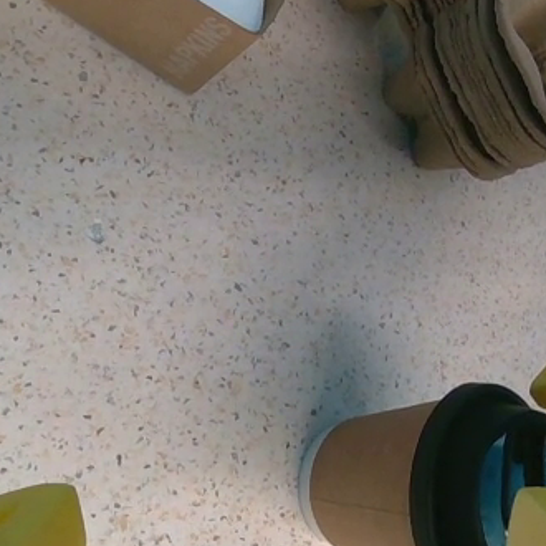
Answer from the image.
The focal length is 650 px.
Can you tell me the distance from the gripper's fingers to the takeout coffee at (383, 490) in m?

~0.171 m

